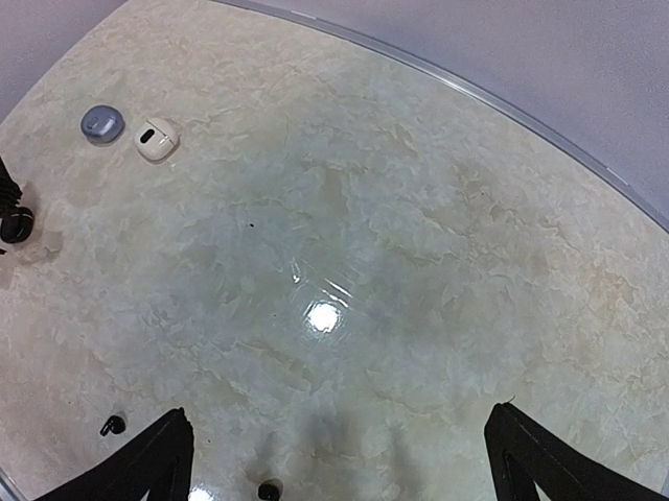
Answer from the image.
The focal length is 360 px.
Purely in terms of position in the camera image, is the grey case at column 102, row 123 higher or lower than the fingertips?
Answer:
higher
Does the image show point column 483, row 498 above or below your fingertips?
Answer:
below
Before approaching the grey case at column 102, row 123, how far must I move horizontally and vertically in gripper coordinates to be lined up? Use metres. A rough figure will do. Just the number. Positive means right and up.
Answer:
[-0.28, 0.08]
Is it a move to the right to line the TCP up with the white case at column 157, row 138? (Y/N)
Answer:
N
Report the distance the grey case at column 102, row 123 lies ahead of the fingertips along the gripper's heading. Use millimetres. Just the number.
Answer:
318
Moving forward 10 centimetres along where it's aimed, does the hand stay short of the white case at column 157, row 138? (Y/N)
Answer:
Y
